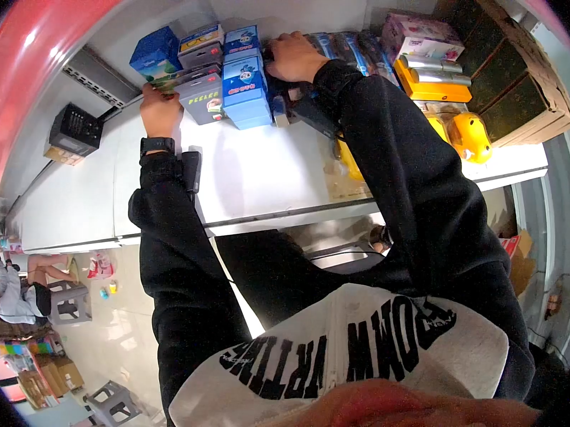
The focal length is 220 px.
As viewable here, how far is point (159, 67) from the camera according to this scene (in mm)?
270

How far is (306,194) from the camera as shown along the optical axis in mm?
334

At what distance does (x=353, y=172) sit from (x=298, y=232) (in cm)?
82.0

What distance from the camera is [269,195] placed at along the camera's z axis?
1.129 ft

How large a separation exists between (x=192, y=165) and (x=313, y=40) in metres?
0.355

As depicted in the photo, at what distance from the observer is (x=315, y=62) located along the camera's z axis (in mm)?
244

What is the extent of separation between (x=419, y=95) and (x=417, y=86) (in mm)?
18

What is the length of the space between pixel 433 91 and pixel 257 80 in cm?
31.4

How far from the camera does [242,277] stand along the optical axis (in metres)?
0.512

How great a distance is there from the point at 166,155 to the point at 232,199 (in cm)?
13.8

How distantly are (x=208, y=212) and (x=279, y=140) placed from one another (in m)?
0.169

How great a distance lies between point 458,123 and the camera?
0.271 meters

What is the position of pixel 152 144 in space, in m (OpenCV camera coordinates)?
(-0.225, -0.115, 0.308)

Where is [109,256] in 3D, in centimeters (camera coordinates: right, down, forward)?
(-120.9, 31.7, 113.6)

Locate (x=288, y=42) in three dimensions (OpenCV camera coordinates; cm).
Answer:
(0.6, -26.5, 26.3)

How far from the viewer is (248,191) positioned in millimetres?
348

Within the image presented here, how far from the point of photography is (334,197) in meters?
0.331

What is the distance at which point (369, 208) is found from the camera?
349mm
